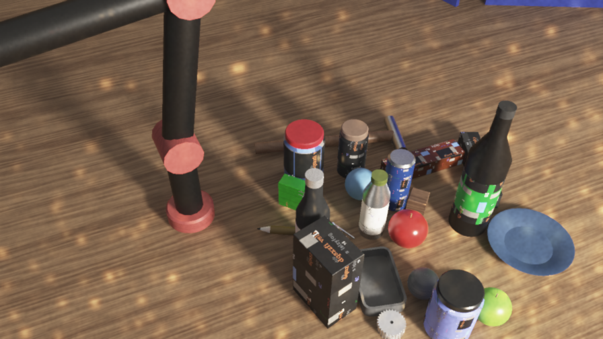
Estimate the distance that separates the box near column 326, row 270 and point column 239, row 302. Round it. Answer in a sentence. Answer: My estimate is 22 centimeters.
Which one is closer up, the ball near column 422, row 282 or point column 149, row 192? Tell me briefly. Answer: The ball near column 422, row 282, I think.
How far does the plate near column 531, row 241 lie from the point of view of this shot? Round it. Tell me briefly. Answer: Around 110 centimeters.
I need to know which of point column 530, row 272 and the box near column 326, row 270 is farther from the camera. Tell me briefly. Answer: Farther: point column 530, row 272
How much larger is the depth of point column 519, row 2 than that of point column 381, row 138? Round it. Answer in a sentence. Answer: It's 45 centimeters farther away.
the depth at point column 239, row 302? Round it. Answer in a sentence. Answer: It's about 101 centimeters away.
How distant is the plate near column 531, row 241 from the ball near column 422, row 282? Round it. Tell me briefly. Answer: Looks like 28 centimeters.
